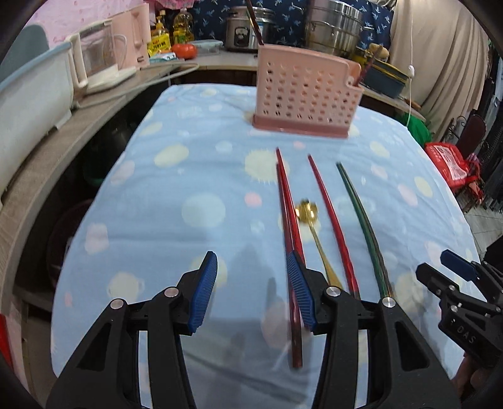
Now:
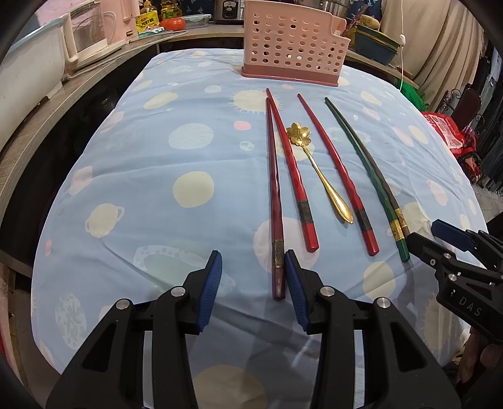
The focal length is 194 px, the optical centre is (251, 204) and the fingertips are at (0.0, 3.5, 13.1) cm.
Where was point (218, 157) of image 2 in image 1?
[230, 240]
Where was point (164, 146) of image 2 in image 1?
[178, 219]
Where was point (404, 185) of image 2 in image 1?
[402, 255]
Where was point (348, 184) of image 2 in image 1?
[348, 267]
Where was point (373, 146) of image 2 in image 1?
[377, 215]
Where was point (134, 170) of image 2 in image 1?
[149, 243]
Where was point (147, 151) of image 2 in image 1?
[160, 223]
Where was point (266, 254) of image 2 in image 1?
[271, 333]
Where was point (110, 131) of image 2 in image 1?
[121, 186]
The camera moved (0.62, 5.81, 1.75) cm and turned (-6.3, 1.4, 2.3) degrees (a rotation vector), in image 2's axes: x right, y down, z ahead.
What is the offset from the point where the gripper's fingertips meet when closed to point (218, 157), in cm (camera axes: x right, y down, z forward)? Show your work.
In image 1: (230, 240)
Lens distortion: small
Corrected for the turn = (230, 240) rotated by (6.3, -1.4, -2.3) degrees = (227, 219)
Shift in y = 219 - 157 = 62 px
Pixels from centre = 219 - 204 = 15 px
Depth = (focal length · move down - pixels from centre · move ahead) / shift = (194 · 5.81 - 15 · 1.75) / 62 = (1127.14 - 26.25) / 62 = 1100.89 / 62 = 17.8 cm
Right of the camera = (x - centre x) · depth / focal length = (218 - 251) · 17.8 / 194 = -3.0 cm
Down from the camera = (y - centre y) · depth / focal length = (157 - 204) · 17.8 / 194 = -4.3 cm
From the fingertips = (right, down, depth) - fingertips = (-3.0, -4.3, 17.8) - (0.0, 3.5, 13.1) = (-3.0, -7.8, 4.7) cm
Would closing now pinch that exact spot? no
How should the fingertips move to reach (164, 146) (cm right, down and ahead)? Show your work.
In image 1: (178, 219)
Lens distortion: too large to triangulate
Depth by eye ≈ 18.0 cm
Right of the camera ≈ -9.0 cm
Down from the camera ≈ -6.0 cm
From the fingertips = (right, down, depth) - fingertips = (-9.0, -6.0, 18.0) - (0.0, 3.5, 13.1) = (-9.0, -9.5, 4.9) cm
Would closing now pinch that exact spot? no
